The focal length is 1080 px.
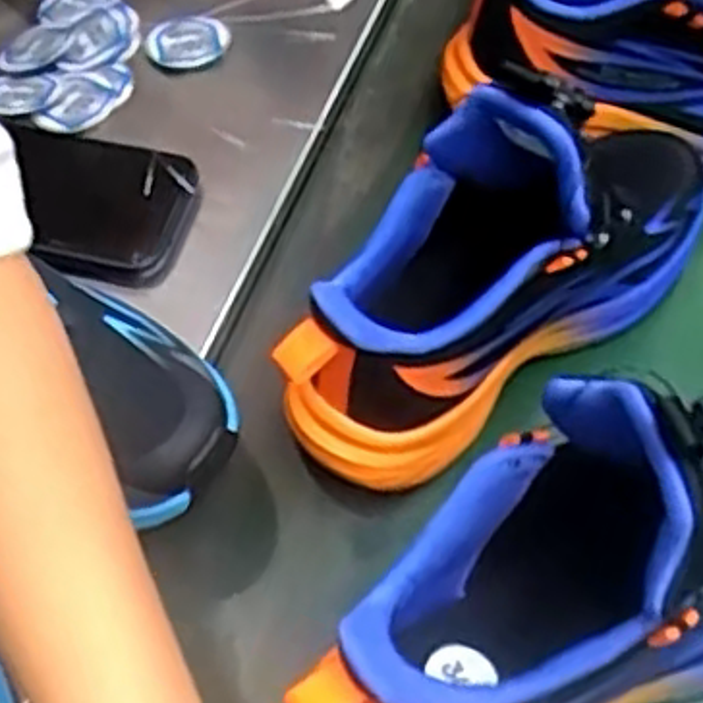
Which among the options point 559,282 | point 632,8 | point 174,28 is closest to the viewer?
point 559,282

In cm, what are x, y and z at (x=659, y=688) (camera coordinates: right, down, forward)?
(11.3, 12.4, 40.6)

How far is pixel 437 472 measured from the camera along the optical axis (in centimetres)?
47.8

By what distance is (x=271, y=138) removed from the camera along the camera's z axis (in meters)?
0.579

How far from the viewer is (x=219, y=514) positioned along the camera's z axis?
0.465 metres

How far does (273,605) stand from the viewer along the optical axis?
1.476 ft

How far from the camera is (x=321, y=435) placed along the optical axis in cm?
45.5

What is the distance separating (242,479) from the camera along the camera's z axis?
0.472 metres

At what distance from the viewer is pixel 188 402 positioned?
0.426 meters

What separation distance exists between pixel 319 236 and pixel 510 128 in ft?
0.544

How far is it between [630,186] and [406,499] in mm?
182

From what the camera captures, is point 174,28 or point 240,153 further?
point 174,28

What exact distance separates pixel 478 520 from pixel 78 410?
149 mm

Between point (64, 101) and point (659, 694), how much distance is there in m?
0.429

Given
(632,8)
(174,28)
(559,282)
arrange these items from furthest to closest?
(174,28)
(632,8)
(559,282)

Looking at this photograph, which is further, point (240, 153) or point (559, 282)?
point (240, 153)

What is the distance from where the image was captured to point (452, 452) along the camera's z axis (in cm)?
47.4

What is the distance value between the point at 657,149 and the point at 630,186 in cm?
3.6

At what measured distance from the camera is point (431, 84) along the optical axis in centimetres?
62.6

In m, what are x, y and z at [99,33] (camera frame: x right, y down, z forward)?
(-0.149, -0.188, 0.626)

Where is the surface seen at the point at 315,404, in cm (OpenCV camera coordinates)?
(-1.5, 2.2, 45.2)

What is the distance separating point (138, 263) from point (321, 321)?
154 millimetres

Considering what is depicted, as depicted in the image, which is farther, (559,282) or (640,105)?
(640,105)
